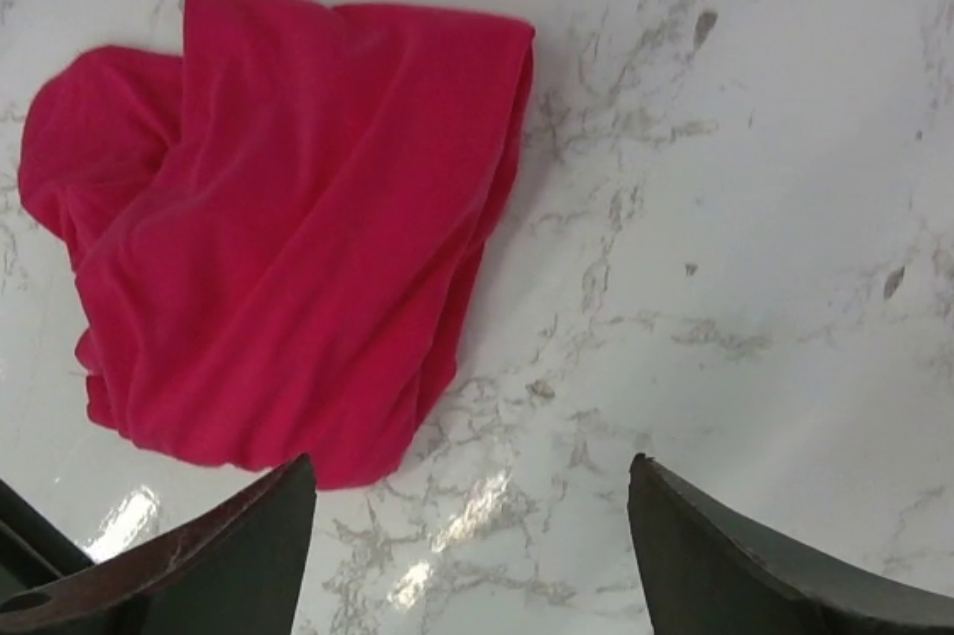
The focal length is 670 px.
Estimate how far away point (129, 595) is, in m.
0.076
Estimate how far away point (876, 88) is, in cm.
25.6
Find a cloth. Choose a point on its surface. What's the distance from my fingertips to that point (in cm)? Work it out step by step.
Where the fingertips would meet: at (469, 476), depth ≈ 14.9 cm
Cloth: at (275, 197), depth ≈ 24.5 cm
Ahead = object depth - fingertip depth = 24.5 - 14.9 = 9.6 cm
Right of the fingertips ≈ -7.3 cm
Down from the fingertips ≈ -9.0 cm
Straight-line distance = sqrt(ahead^2 + right^2 + down^2) = sqrt(9.6^2 + (-7.3)^2 + (-9.0)^2) = 15.0 cm
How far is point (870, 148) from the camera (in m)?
0.260
